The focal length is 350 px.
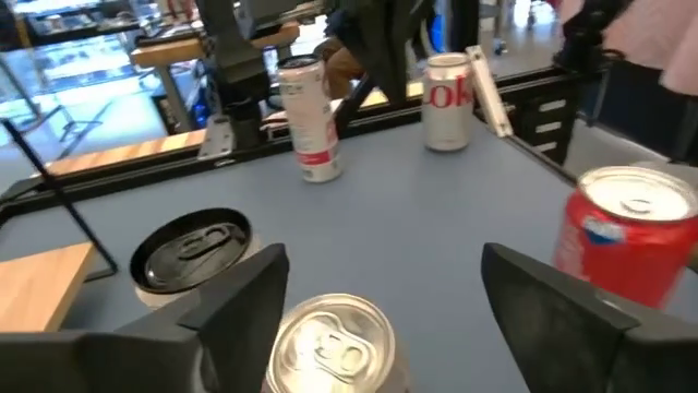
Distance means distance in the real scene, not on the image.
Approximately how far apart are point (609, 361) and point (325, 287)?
0.289 metres

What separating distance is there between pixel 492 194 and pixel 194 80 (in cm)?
250.2

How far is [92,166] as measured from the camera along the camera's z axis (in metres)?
0.587

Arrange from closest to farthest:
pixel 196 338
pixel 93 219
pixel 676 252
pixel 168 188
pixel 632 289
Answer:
pixel 196 338
pixel 676 252
pixel 632 289
pixel 93 219
pixel 168 188

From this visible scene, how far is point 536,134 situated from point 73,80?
407.9 cm

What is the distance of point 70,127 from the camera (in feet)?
10.285

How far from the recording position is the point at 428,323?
0.949ft

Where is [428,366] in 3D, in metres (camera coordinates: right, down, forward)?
(0.056, 0.123, 0.260)

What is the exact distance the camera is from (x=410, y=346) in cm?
27.5

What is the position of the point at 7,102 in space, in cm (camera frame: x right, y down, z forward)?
(-307.2, -87.2, 311.3)

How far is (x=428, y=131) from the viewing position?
51.4cm

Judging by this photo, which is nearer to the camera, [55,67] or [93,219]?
[93,219]

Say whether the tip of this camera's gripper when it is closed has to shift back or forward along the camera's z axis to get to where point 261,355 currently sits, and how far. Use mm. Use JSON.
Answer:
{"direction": "back", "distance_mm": 24}

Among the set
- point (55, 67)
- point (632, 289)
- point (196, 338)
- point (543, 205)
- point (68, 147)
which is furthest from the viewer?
point (55, 67)

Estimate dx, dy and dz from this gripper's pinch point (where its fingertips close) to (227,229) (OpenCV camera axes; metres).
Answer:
(-0.068, -0.005, 0.054)

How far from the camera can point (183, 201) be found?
0.500 m

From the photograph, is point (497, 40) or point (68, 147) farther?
point (497, 40)

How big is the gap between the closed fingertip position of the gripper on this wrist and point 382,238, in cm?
27.4

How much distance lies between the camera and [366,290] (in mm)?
326

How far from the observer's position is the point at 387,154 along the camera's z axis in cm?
53.6

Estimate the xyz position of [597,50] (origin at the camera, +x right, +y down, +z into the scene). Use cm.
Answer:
(43.2, -26.4, 61.7)

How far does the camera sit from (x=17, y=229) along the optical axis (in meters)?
0.479

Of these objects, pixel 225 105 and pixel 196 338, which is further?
pixel 225 105

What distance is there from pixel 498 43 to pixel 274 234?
3.816 metres

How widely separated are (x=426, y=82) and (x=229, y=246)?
39.8 cm

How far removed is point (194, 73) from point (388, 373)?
9.022 ft

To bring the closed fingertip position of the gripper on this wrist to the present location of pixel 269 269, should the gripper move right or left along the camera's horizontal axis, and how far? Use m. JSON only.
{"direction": "left", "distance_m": 0.031}
